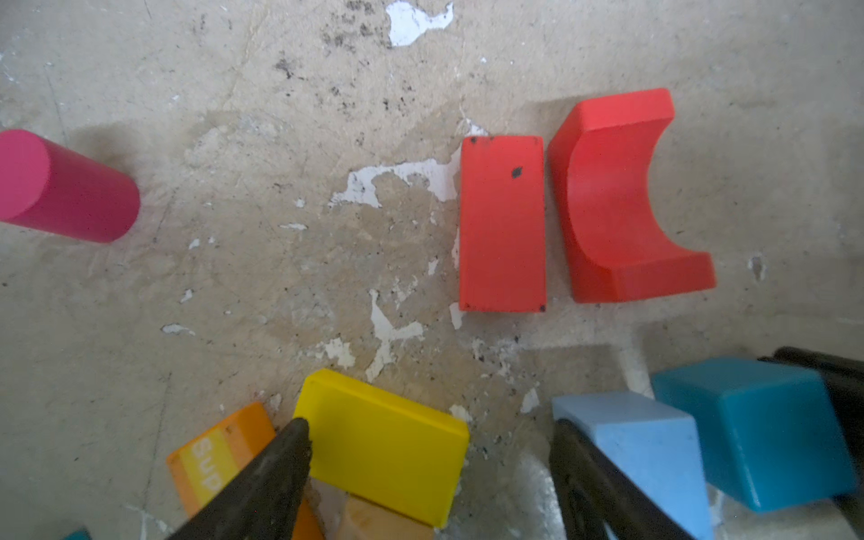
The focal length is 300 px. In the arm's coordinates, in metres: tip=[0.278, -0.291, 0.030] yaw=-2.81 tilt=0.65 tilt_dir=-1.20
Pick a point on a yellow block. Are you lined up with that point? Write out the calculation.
Yellow block: at (382, 444)
Spot straight below the gripper: (427, 435)
Offset right in the picture ≈ -0.015 m
Offset up in the picture ≈ -0.003 m
Picture right, in the arm's axes = (cos(yaw), sin(yaw)) = (cos(-2.81), sin(-2.81)) = (-0.946, -0.326)
Picture up, in the arm's axes = (-sin(yaw), cos(yaw)) = (0.326, -0.946)
Move = offset right * picture right + offset up * picture up = -0.015 * (-0.946, -0.326) + (-0.003) * (0.326, -0.946) = (0.013, 0.008) m
Goal = tip + move = (0.278, -0.291) + (0.013, 0.008) = (0.291, -0.283) m
Length of the move = sqrt(0.013^2 + 0.008^2) = 0.015 m
Lined up (within 0.02 m)? 0.015 < 0.02, so yes
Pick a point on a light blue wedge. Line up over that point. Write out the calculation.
Light blue wedge: at (645, 444)
Spot straight below the gripper: (427, 435)
Offset right in the picture ≈ 0.060 m
Offset up in the picture ≈ 0.003 m
Picture right, in the arm's axes = (cos(yaw), sin(yaw)) = (cos(-2.81), sin(-2.81)) = (-0.946, -0.326)
Picture up, in the arm's axes = (-sin(yaw), cos(yaw)) = (0.326, -0.946)
Move = offset right * picture right + offset up * picture up = 0.060 * (-0.946, -0.326) + 0.003 * (0.326, -0.946) = (-0.056, -0.022) m
Goal = tip + move = (0.278, -0.291) + (-0.056, -0.022) = (0.222, -0.313) m
Length of the move = sqrt((-0.056)^2 + (-0.022)^2) = 0.060 m
Lined up before the move (within 0.02 m)? 0.060 >= 0.02, so no
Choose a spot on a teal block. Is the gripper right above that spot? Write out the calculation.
Teal block: at (757, 431)
Spot straight below the gripper: (427, 435)
Offset right in the picture ≈ 0.090 m
Offset up in the picture ≈ 0.006 m
Picture right, in the arm's axes = (cos(yaw), sin(yaw)) = (cos(-2.81), sin(-2.81)) = (-0.946, -0.326)
Picture up, in the arm's axes = (-sin(yaw), cos(yaw)) = (0.326, -0.946)
Move = offset right * picture right + offset up * picture up = 0.090 * (-0.946, -0.326) + 0.006 * (0.326, -0.946) = (-0.083, -0.035) m
Goal = tip + move = (0.278, -0.291) + (-0.083, -0.035) = (0.195, -0.326) m
Length of the move = sqrt((-0.083)^2 + (-0.035)^2) = 0.090 m
Lined up (within 0.02 m)? 0.090 >= 0.02, so no
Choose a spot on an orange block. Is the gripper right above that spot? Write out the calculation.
Orange block: at (220, 457)
Spot straight below the gripper: (427, 435)
Offset right in the picture ≈ -0.068 m
Offset up in the picture ≈ -0.007 m
Picture right, in the arm's axes = (cos(yaw), sin(yaw)) = (cos(-2.81), sin(-2.81)) = (-0.946, -0.326)
Picture up, in the arm's axes = (-sin(yaw), cos(yaw)) = (0.326, -0.946)
Move = offset right * picture right + offset up * picture up = -0.068 * (-0.946, -0.326) + (-0.007) * (0.326, -0.946) = (0.062, 0.029) m
Goal = tip + move = (0.278, -0.291) + (0.062, 0.029) = (0.340, -0.262) m
Length of the move = sqrt(0.062^2 + 0.029^2) = 0.068 m
Lined up (within 0.02 m)? 0.068 >= 0.02, so no
